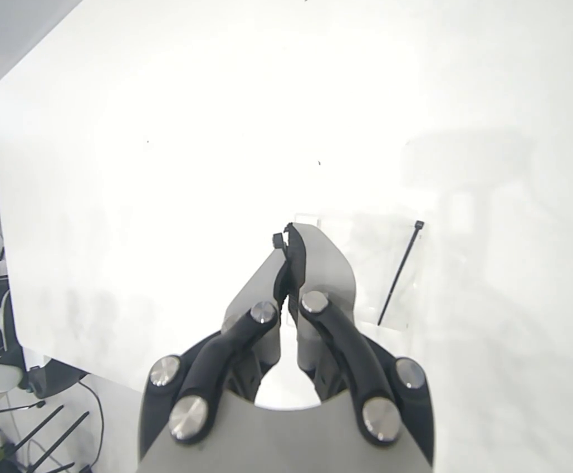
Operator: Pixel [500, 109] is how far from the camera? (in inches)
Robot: 6.3 inches
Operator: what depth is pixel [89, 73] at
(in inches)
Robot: 15.0 inches
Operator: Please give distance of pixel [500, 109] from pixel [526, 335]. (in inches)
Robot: 5.9 inches
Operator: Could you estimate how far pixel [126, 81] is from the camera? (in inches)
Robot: 13.5 inches
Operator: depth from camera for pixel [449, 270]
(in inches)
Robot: 7.1 inches
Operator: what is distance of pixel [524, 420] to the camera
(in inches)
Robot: 6.4 inches
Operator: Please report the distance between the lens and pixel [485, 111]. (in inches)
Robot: 6.5 inches
